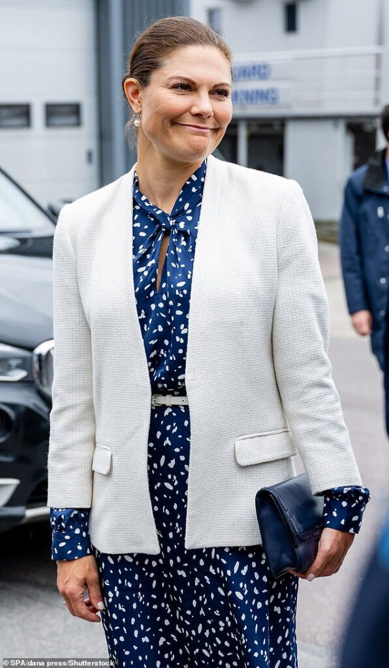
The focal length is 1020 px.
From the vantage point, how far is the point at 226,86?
2.21 meters

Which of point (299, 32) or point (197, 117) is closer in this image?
point (197, 117)

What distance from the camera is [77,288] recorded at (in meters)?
2.30

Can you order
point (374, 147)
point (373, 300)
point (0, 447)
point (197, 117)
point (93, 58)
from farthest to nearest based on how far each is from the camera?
point (374, 147), point (93, 58), point (373, 300), point (0, 447), point (197, 117)

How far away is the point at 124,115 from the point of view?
37.2 ft

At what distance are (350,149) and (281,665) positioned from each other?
2304cm

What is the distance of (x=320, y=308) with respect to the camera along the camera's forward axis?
2.19 metres

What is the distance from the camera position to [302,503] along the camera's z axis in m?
2.16

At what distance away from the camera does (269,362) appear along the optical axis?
218 cm

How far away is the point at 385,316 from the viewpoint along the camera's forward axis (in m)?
5.06

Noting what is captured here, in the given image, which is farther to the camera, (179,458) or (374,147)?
(374,147)

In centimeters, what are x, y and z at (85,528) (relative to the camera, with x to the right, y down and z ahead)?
(-25, 44, 231)

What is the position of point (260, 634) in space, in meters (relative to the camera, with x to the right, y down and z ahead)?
(0.14, 0.64, 2.16)

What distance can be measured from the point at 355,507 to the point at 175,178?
82 cm

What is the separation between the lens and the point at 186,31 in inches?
85.7

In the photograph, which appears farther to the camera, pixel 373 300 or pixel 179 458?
pixel 373 300

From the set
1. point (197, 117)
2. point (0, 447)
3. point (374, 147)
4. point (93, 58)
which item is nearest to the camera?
point (197, 117)

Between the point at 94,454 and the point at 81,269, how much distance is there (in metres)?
0.42

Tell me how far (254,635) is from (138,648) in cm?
30

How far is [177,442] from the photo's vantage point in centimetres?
219

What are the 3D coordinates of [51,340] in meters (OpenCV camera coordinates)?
(-0.57, 0.02, 4.02)

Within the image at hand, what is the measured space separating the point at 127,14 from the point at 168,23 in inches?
348

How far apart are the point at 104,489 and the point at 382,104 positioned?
2221 cm
